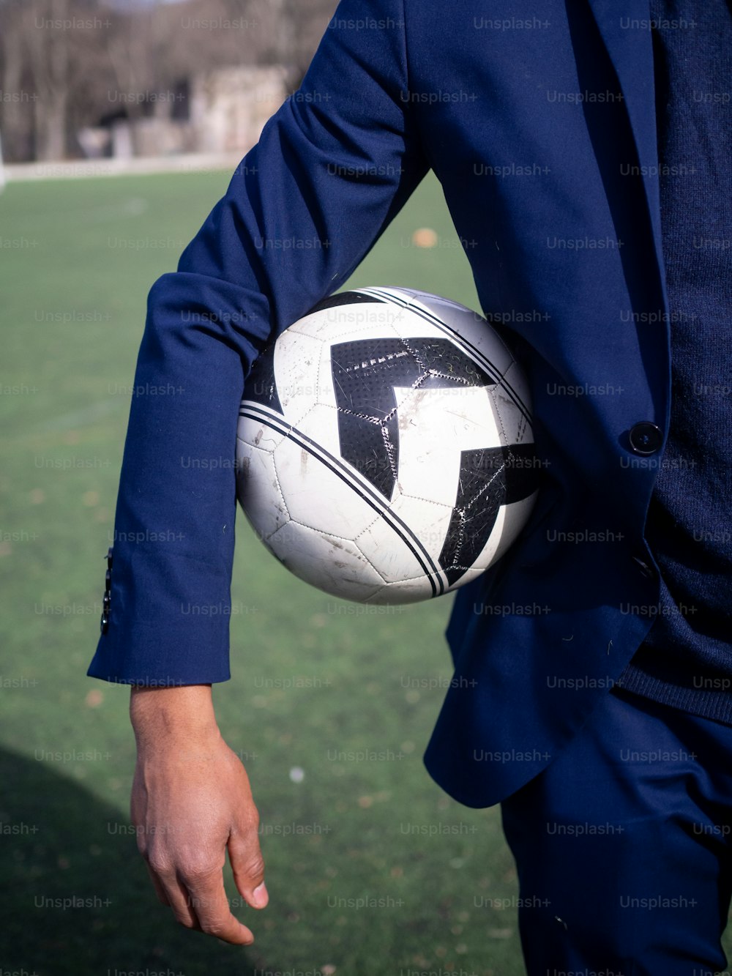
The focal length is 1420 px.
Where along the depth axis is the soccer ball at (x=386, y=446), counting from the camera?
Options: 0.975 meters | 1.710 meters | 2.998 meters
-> 0.975 meters
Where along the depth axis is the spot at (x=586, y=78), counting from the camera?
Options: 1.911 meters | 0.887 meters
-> 0.887 meters
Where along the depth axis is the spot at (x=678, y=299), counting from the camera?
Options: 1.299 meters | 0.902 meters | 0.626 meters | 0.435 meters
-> 0.902 meters
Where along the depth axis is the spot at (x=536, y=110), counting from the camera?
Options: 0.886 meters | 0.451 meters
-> 0.886 meters
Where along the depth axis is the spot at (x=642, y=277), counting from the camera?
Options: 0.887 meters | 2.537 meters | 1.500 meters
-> 0.887 meters
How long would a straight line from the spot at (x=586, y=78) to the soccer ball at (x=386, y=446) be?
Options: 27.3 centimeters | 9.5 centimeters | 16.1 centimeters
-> 27.3 centimeters
